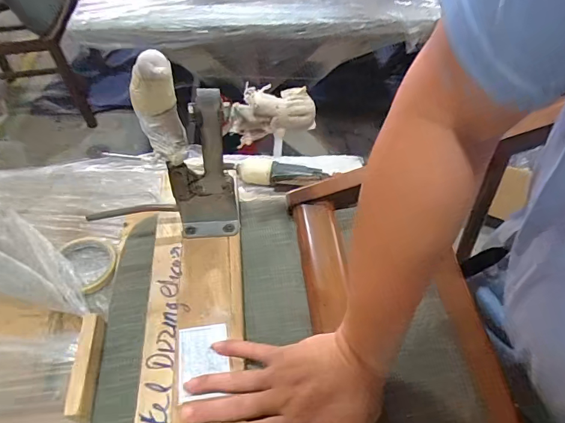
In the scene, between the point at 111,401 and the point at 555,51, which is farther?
the point at 111,401

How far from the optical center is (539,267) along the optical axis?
0.291 meters

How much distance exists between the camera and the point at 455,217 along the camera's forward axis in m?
0.277

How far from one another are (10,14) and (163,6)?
106.6 centimetres

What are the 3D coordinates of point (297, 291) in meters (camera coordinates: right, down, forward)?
(0.017, 0.094, 0.469)

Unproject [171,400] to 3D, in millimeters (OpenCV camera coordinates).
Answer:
(-105, 178, 375)

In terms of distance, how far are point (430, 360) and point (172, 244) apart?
0.319 m

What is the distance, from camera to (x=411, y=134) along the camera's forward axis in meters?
0.260

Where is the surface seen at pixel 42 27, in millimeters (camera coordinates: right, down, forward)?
(-1042, -799, 1726)

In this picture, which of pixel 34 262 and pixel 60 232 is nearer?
pixel 34 262

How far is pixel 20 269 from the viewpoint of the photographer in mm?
550

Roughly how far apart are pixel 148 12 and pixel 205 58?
184 mm

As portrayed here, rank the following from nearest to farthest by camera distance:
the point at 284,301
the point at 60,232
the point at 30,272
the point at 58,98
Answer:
the point at 284,301 → the point at 30,272 → the point at 60,232 → the point at 58,98

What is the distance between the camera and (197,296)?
444 millimetres

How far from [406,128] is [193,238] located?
309 millimetres

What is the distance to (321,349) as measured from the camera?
14.79 inches

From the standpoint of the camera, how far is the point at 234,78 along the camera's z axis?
1269mm

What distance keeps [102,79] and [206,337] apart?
1907mm

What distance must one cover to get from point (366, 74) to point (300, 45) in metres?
0.344

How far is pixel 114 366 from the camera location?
0.421 meters

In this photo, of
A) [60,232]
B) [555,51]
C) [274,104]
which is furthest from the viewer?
[60,232]

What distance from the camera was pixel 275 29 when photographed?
3.405ft

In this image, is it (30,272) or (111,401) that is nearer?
(111,401)
